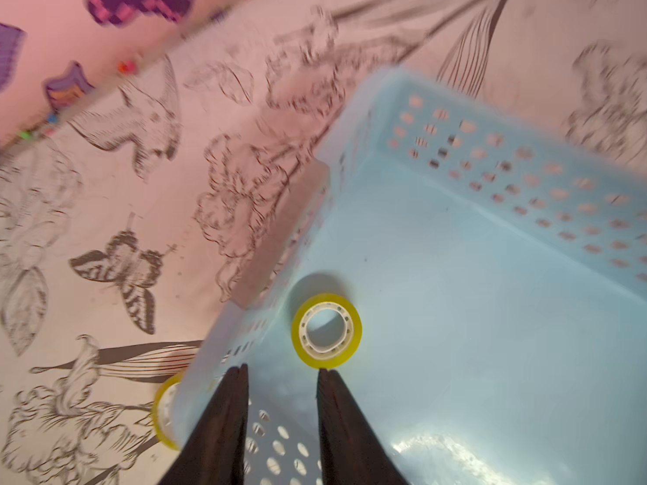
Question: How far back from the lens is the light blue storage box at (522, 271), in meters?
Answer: Looks like 0.199m.

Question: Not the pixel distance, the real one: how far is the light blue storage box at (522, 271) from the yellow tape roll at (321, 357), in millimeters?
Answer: My estimate is 147mm.

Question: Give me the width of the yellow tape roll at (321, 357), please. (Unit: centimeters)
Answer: It's about 4.9cm across.

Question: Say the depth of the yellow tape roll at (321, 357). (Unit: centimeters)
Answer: It's about 20.0cm away.

